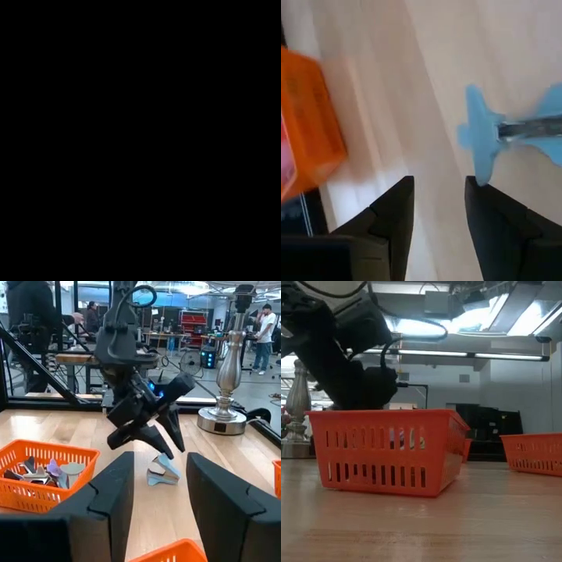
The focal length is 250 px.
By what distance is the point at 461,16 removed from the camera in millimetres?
145

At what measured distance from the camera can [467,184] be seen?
0.101 metres

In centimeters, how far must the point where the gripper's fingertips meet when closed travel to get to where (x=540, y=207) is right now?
5.4

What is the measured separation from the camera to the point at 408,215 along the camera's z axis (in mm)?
81

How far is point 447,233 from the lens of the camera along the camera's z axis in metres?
0.169

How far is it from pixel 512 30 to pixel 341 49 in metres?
0.178

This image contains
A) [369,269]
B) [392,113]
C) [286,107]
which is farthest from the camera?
[286,107]

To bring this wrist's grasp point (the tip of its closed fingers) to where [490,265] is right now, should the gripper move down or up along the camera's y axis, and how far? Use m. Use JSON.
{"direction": "down", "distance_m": 0.018}

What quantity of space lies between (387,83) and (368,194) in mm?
105

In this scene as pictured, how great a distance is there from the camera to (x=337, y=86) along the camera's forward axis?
26.2cm

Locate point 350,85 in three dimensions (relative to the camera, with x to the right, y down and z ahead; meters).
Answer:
(-0.068, -0.053, 0.242)

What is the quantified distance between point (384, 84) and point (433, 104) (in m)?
0.055

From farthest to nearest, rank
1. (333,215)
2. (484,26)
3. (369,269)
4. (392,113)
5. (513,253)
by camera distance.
(333,215)
(392,113)
(484,26)
(513,253)
(369,269)

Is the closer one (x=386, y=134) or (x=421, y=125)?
(x=421, y=125)

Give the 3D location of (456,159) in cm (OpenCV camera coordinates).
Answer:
(2.1, 1.2, 15.7)

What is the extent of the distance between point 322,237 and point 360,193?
0.221 m

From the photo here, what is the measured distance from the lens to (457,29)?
0.147 m

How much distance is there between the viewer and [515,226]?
6.4cm

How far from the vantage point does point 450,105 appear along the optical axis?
0.514ft

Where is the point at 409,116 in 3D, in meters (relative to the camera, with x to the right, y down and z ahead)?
(-0.008, -0.017, 0.184)

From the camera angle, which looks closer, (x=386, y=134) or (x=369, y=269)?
(x=369, y=269)

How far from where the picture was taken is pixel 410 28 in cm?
17.5

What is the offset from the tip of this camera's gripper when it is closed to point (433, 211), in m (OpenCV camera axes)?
(0.000, 0.030, 0.067)

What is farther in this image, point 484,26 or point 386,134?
point 386,134

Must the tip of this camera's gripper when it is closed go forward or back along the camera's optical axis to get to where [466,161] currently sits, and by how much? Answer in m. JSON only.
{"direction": "forward", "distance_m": 0.043}

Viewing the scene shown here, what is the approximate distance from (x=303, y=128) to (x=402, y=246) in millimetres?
191

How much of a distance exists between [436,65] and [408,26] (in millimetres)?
41
